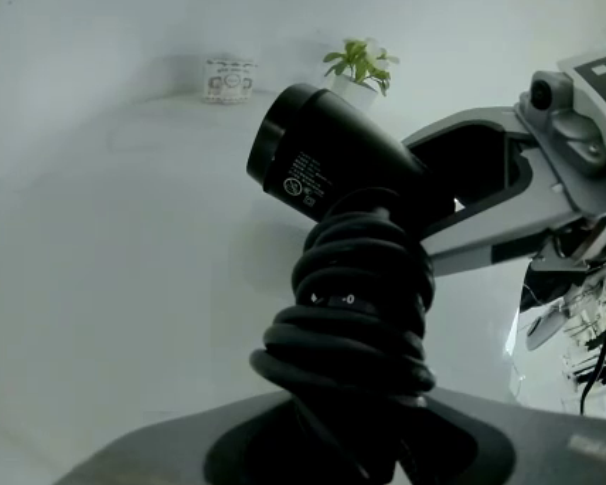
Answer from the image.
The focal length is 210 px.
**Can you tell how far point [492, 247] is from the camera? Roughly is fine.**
It's roughly 7 centimetres from the lens.

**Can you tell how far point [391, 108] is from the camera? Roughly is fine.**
It's roughly 50 centimetres from the lens.

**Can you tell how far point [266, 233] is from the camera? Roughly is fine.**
It's roughly 17 centimetres from the lens.

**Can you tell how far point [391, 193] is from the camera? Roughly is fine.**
It's roughly 11 centimetres from the lens.

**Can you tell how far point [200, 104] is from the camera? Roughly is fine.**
It's roughly 28 centimetres from the lens.

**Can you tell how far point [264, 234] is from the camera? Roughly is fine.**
It's roughly 17 centimetres from the lens.

